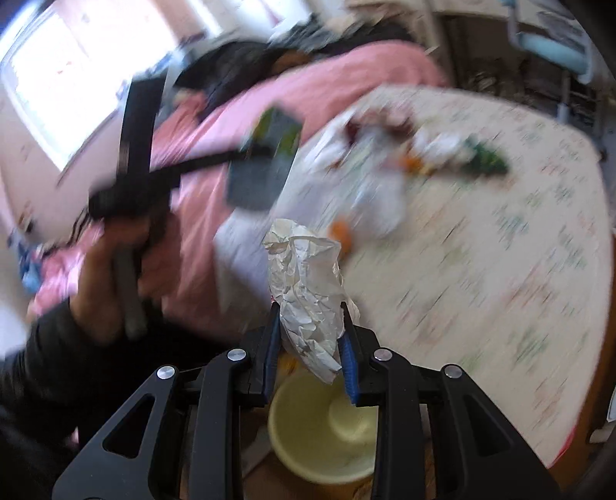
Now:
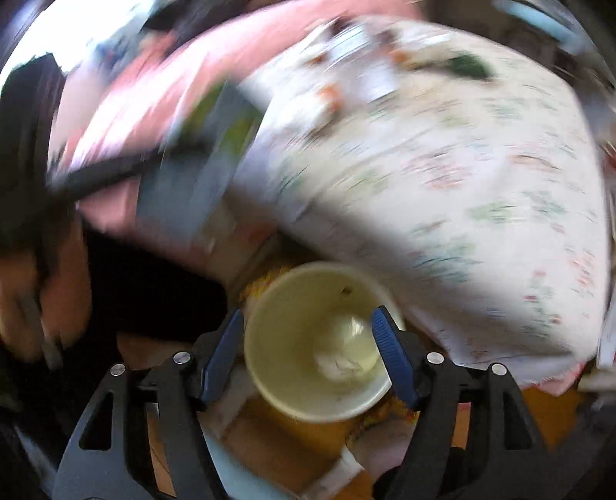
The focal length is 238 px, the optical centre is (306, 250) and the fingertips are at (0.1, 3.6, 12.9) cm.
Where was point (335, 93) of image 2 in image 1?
[345, 229]
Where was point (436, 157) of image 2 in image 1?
[429, 308]
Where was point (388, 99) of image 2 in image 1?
[395, 232]
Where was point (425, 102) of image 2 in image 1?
[432, 231]
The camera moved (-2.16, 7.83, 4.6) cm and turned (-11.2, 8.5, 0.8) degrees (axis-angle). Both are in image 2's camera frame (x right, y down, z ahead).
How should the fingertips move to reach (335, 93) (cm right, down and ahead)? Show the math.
Match in image 1: (345, 229)
Lens distortion: too large to triangulate
Depth by eye ≈ 20.5 cm
Right of the camera ≈ 3.0 cm
Down from the camera ≈ -16.1 cm
Offset = (right, down, depth) - fingertips = (3.0, -16.1, 20.5) - (0.1, 3.6, 12.9) = (2.9, -19.7, 7.6) cm
Between the fingers? no
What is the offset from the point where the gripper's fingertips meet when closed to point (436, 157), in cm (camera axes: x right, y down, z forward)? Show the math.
Match in image 1: (429, 308)
Lens distortion: too large to triangulate
Depth by eye ≈ 14.5 cm
Right of the camera ≈ 9.5 cm
Down from the camera ≈ -6.7 cm
Offset = (right, down, depth) - fingertips = (9.5, -6.7, 14.5) - (0.1, 3.6, 12.9) = (9.4, -10.3, 1.6) cm
Between the fingers? no
